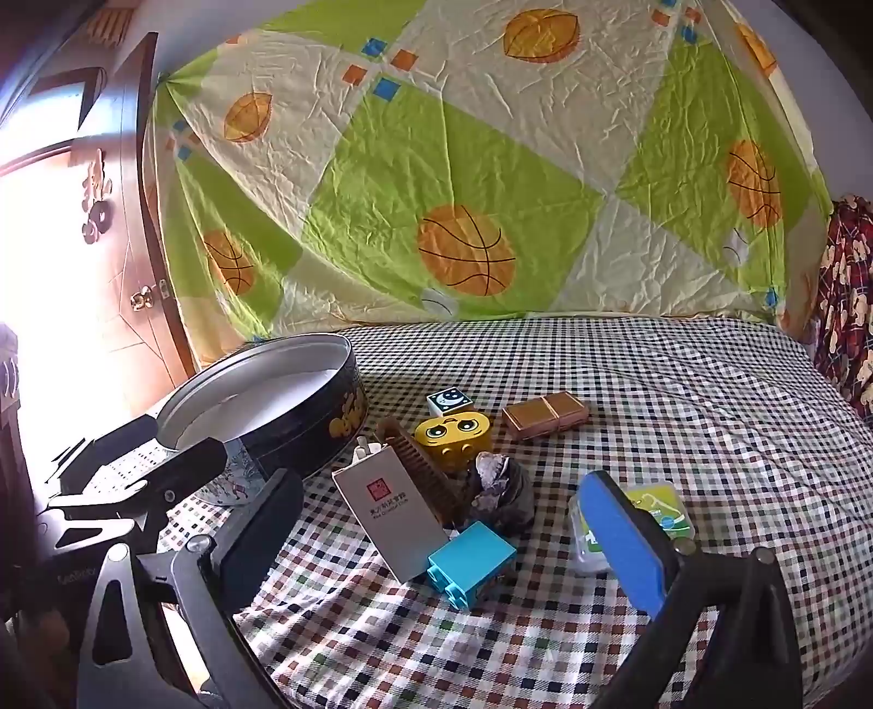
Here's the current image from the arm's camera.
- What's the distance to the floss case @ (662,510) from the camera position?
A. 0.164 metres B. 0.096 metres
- A. 0.164 metres
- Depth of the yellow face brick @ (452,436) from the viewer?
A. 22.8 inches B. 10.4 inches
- B. 10.4 inches
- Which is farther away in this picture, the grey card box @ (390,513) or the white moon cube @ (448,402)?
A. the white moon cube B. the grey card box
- A. the white moon cube
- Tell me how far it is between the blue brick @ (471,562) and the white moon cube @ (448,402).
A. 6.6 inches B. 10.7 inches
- A. 6.6 inches
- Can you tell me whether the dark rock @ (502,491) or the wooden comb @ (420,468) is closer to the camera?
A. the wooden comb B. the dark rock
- B. the dark rock
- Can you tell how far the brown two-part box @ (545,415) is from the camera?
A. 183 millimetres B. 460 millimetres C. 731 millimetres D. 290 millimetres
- D. 290 millimetres
